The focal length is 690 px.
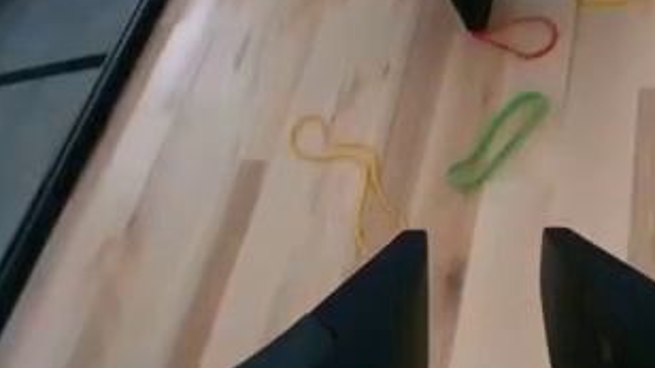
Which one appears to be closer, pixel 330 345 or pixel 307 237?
pixel 330 345

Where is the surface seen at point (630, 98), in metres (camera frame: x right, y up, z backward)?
(0.173, 0.048, -0.372)

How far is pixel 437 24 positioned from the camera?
0.49 m

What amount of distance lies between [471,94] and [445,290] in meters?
0.13

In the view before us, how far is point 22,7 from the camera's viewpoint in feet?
11.09

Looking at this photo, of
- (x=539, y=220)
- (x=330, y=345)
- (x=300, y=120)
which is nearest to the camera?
(x=330, y=345)

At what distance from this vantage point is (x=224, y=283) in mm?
483

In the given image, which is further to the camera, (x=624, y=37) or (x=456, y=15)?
(x=456, y=15)

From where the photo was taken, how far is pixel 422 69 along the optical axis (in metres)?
0.48

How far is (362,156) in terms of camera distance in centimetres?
46.8

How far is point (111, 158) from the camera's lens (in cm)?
64.0

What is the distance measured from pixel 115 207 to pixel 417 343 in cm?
54.5

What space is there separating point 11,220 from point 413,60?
7.372 feet

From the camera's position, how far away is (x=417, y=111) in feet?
1.51

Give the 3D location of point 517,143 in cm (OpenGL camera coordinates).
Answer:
(11.4, 2.4, -40.2)

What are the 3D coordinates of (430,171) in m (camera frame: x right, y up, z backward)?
(0.065, 0.008, -0.428)

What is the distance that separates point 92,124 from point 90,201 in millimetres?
85

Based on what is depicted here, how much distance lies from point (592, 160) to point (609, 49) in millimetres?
77

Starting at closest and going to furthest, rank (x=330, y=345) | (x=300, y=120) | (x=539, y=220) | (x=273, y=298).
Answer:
(x=330, y=345) → (x=539, y=220) → (x=273, y=298) → (x=300, y=120)

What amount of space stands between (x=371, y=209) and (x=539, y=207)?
112 millimetres

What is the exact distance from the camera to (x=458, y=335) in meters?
0.36

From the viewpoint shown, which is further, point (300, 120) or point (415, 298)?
point (300, 120)

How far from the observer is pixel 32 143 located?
264.1 cm
